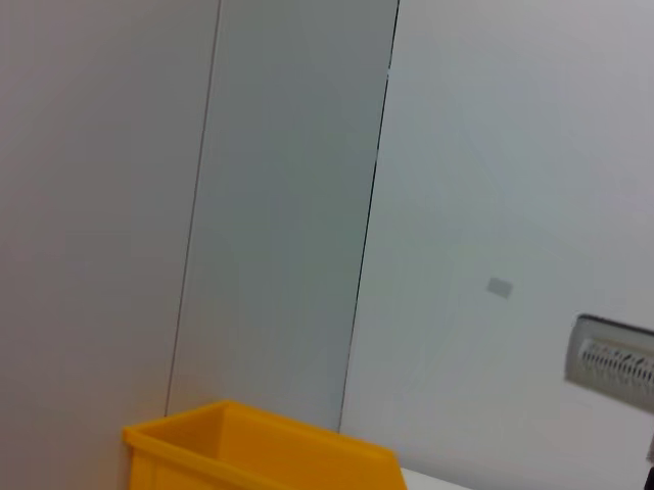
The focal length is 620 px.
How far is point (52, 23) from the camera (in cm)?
40.6
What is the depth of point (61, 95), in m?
0.42
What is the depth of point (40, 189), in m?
0.41
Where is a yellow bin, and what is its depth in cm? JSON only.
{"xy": [226, 444], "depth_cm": 62.0}
